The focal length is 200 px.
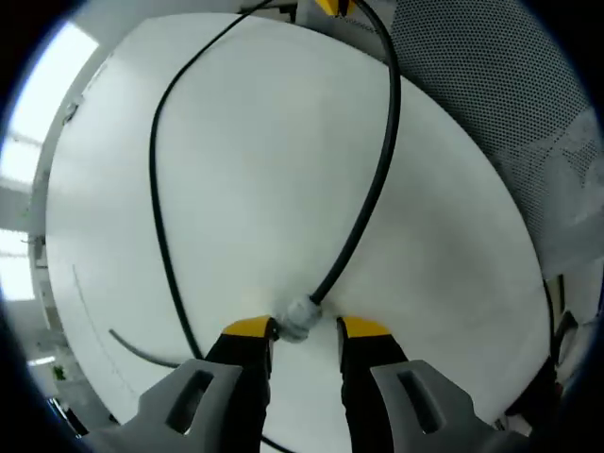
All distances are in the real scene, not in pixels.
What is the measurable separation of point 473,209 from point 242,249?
18.6 cm

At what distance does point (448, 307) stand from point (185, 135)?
0.279 metres

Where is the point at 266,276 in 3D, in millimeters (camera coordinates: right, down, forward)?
(-27, 34, 136)

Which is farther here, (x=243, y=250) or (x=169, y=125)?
(x=169, y=125)

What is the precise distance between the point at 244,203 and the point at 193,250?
0.194 feet

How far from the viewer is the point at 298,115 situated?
0.140 meters

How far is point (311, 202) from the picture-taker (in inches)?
5.31

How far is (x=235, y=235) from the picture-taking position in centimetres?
14.0

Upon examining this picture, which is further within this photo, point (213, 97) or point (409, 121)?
point (213, 97)

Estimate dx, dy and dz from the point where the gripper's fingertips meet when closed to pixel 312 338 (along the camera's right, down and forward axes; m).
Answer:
(0.002, 0.021, 0.013)

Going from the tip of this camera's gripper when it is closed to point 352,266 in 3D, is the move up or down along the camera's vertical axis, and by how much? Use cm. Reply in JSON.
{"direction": "up", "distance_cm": 3.3}

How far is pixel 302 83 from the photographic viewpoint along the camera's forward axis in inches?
5.59

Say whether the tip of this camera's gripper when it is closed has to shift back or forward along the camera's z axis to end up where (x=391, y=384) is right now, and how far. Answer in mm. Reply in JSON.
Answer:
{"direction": "back", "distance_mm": 70}

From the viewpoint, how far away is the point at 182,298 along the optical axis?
0.143 metres

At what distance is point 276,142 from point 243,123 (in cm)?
3.9

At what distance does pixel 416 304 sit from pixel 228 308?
14.1cm

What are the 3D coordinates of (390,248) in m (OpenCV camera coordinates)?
(0.058, 0.014, 0.127)

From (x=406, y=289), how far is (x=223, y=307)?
13.8cm

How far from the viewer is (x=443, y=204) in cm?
12.3

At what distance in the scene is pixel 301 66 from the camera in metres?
0.144

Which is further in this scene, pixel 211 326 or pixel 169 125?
pixel 169 125

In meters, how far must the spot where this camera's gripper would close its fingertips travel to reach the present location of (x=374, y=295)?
0.047

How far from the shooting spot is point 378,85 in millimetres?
133

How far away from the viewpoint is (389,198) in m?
0.128

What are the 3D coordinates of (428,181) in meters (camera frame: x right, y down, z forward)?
(0.092, -0.034, 0.125)
